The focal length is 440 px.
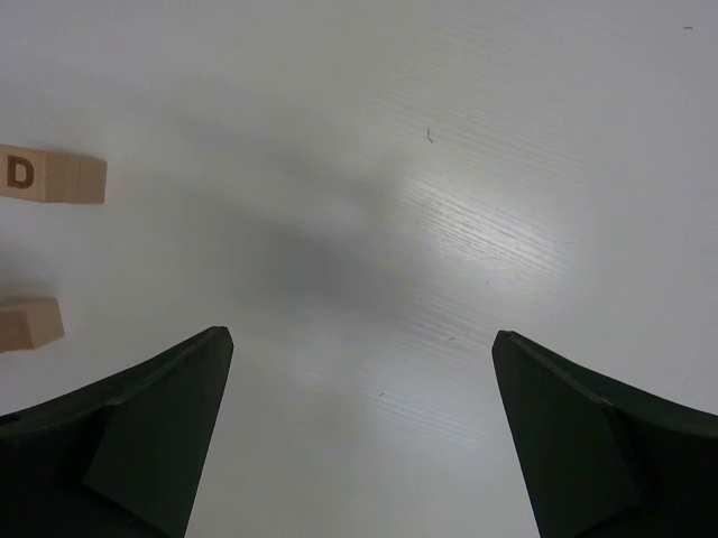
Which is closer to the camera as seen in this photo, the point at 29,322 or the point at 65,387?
the point at 29,322

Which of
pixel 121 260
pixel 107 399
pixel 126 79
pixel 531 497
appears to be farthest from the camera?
pixel 121 260

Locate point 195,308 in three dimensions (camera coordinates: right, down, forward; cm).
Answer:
(-12.7, 2.5, 32.7)

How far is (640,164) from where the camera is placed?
300 millimetres

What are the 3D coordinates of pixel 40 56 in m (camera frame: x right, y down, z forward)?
(-0.221, -0.148, 0.296)

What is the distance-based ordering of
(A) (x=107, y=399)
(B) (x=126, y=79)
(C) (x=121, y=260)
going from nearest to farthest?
(A) (x=107, y=399) < (B) (x=126, y=79) < (C) (x=121, y=260)

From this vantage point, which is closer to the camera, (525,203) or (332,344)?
(525,203)

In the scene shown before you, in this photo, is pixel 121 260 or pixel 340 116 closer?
pixel 340 116

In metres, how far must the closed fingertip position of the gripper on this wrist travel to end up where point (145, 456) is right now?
0.074

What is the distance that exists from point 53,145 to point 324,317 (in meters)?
0.227

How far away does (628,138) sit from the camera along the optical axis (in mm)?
297

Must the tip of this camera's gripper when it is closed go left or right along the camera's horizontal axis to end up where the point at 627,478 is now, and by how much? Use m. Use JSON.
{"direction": "right", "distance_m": 0.047}

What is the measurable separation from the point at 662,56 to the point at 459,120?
0.138 m

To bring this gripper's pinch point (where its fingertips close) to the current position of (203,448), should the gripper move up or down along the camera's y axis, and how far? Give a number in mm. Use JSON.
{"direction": "down", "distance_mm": 28}

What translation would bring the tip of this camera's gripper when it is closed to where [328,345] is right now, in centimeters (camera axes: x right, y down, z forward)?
(-2.6, 3.2, 18.0)

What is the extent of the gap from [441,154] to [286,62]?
12.1 cm

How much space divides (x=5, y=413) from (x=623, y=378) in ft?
1.578

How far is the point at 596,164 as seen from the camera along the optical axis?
30.1 centimetres

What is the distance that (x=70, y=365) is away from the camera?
13.29 inches

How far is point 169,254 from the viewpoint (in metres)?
0.320

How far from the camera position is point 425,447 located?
34.3 cm

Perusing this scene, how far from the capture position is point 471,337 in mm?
326

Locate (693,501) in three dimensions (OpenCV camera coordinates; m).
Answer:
(0.045, 0.031, 0.060)

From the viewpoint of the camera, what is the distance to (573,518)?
3.63 inches

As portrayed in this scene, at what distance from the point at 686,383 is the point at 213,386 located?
351 millimetres

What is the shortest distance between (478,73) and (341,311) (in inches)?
7.41

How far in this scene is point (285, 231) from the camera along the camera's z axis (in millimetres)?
314
